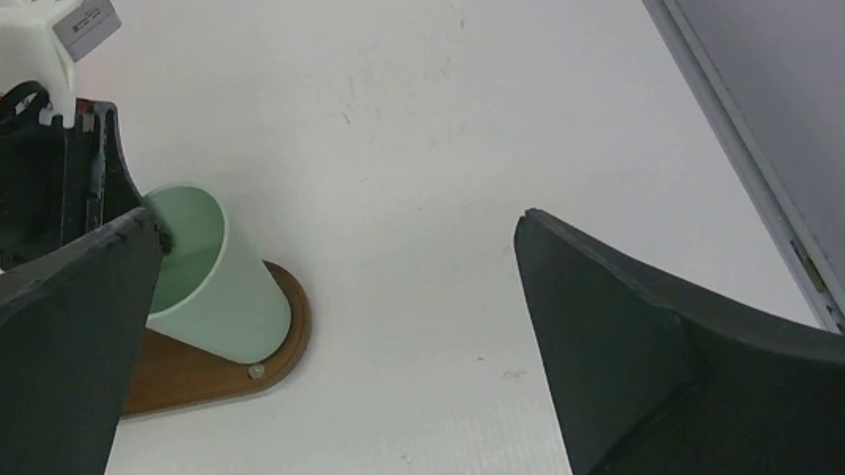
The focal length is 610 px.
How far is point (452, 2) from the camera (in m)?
0.61
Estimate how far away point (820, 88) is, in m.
0.43
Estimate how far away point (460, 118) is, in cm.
53.9
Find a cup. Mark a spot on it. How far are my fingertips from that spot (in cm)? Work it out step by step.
Where the fingertips would meet: pixel (338, 223), depth ≈ 14.9 cm
Cup: pixel (221, 302), depth ≈ 34.4 cm
Ahead = object depth - fingertip depth = 34.4 - 14.9 = 19.5 cm
Right of the fingertips ≈ -6.8 cm
Down from the fingertips ≈ 6.8 cm
Total distance = sqrt(ahead^2 + right^2 + down^2) = sqrt(19.5^2 + (-6.8)^2 + 6.8^2) = 21.7 cm
